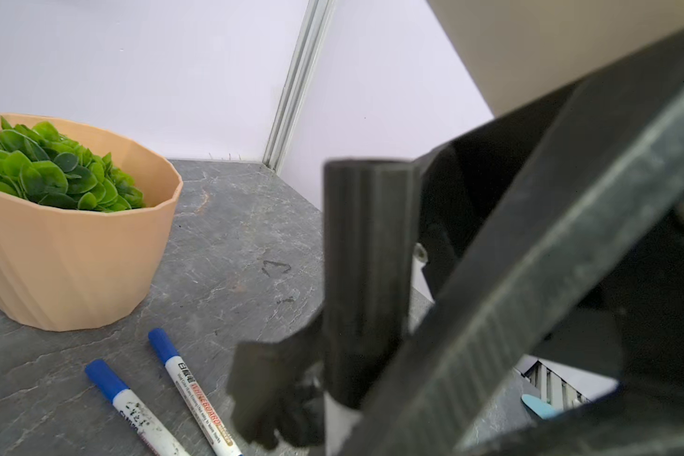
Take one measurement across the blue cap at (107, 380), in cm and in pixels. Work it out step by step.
Actual size ≈ 3.2 cm
Edge pixels: (91, 362), (118, 393)
Apparent size = √((118 − 91)² + (393 − 362)²) = 41 px
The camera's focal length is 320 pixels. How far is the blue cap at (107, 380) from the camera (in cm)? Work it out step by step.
Distance from the camera = focal length × actual size / apparent size = 320 × 3.2 / 41 = 25.0 cm
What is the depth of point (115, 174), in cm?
25.9
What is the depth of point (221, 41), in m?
0.55
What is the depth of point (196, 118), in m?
0.59
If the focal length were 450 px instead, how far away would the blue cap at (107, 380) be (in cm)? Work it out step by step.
Distance from the camera = focal length × actual size / apparent size = 450 × 3.2 / 41 = 35.1 cm
